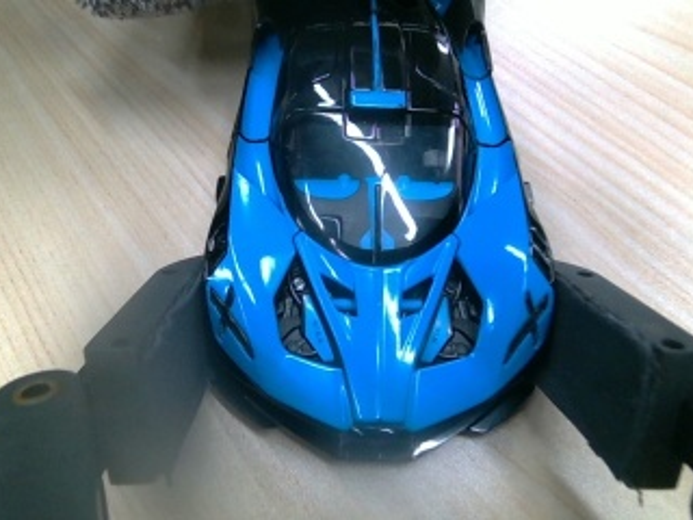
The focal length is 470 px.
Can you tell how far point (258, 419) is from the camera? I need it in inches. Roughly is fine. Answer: 4
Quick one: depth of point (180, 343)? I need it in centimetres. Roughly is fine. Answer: 7
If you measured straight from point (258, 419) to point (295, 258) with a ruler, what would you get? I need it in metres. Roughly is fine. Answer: 0.04
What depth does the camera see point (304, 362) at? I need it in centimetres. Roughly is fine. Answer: 7
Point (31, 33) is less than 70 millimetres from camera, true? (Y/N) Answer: N
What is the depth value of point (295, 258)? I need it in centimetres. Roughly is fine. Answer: 8
